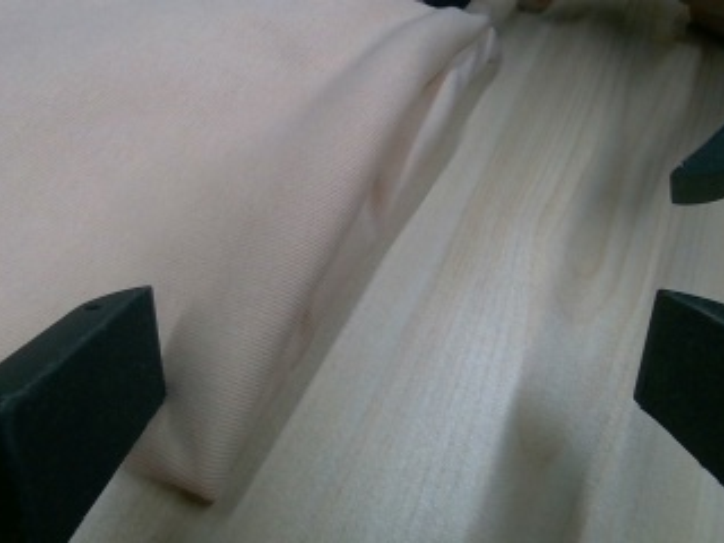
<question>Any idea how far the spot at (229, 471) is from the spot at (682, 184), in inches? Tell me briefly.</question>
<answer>Straight line: 4.3 inches.</answer>
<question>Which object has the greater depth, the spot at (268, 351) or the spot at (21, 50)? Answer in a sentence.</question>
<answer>The spot at (21, 50) is the more distant one.</answer>
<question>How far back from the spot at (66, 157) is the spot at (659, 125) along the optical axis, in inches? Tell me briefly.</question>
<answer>Roughly 2.3 inches.</answer>
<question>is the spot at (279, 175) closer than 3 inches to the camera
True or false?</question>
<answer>false</answer>
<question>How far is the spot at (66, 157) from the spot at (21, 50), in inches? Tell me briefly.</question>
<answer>Around 2.1 inches, point to point.</answer>
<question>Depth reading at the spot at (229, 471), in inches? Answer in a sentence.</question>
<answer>It's about 3.6 inches away.</answer>
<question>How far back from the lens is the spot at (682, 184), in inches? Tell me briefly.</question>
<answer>Maybe 4.2 inches.</answer>
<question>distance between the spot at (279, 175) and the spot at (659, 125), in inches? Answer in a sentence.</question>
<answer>That's roughly 5.3 inches.</answer>
